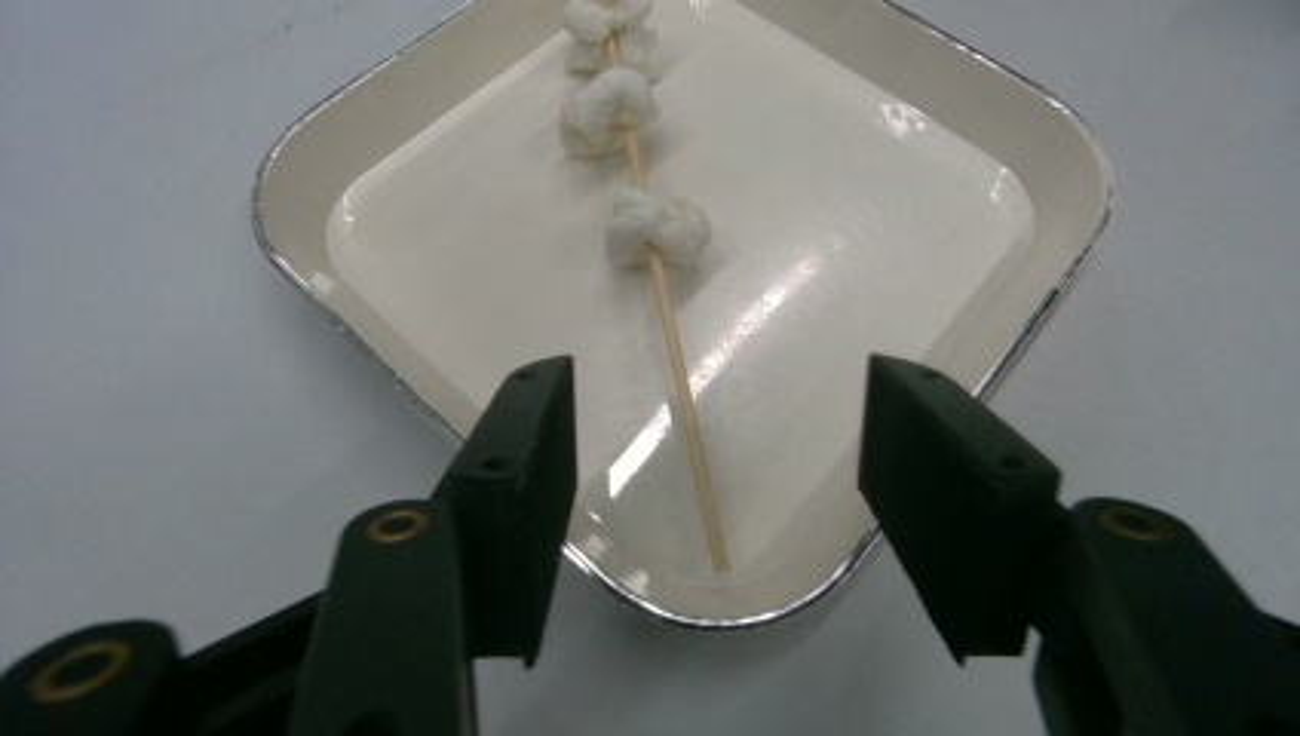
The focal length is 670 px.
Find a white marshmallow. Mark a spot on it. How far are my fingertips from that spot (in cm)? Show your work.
Where the fingertips would meet: pixel (707, 412), depth: about 11.4 cm
White marshmallow: pixel (657, 222), depth: about 14.9 cm
Ahead = object depth - fingertip depth = 14.9 - 11.4 = 3.5 cm
Right of the fingertips: about -0.8 cm
Down from the fingertips: about -4.0 cm
Straight-line distance = sqrt(ahead^2 + right^2 + down^2) = sqrt(3.5^2 + (-0.8)^2 + (-4.0)^2) = 5.4 cm
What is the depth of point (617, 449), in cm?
13.8
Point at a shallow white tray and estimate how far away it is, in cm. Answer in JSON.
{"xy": [896, 176], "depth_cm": 16.7}
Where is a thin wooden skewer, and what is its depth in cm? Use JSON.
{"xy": [611, 44], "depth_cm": 18.2}
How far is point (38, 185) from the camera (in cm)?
16.6
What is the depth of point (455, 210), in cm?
16.2
